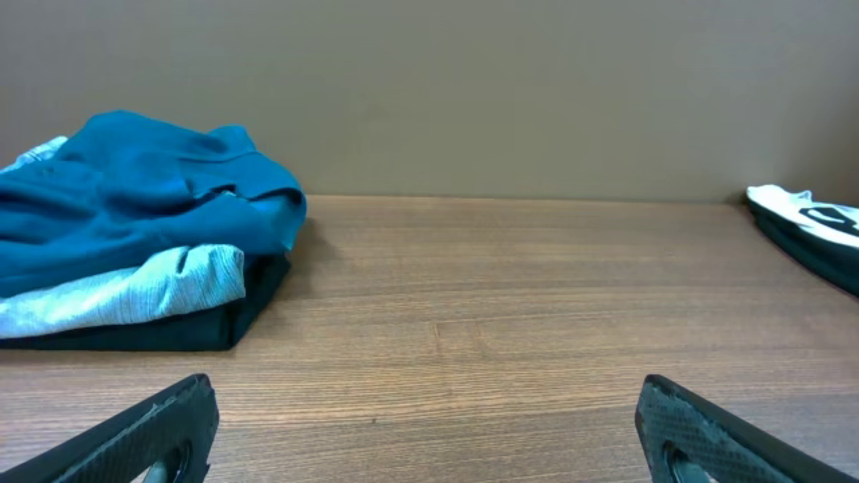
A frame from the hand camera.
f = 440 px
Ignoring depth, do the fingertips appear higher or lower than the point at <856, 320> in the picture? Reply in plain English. The fingertips are lower in the picture.
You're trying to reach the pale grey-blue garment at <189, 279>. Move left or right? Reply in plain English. The pale grey-blue garment at <189, 279> is positioned to the gripper's left.
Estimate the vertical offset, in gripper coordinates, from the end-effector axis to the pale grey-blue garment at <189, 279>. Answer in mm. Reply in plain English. The up/down offset of the pale grey-blue garment at <189, 279> from the tool axis, in the end effector's frame, is 88 mm down.
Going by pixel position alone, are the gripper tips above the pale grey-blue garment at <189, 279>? No.
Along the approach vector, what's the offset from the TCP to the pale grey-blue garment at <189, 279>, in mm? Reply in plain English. To be level with the pale grey-blue garment at <189, 279>, the gripper must still advance 195 mm.
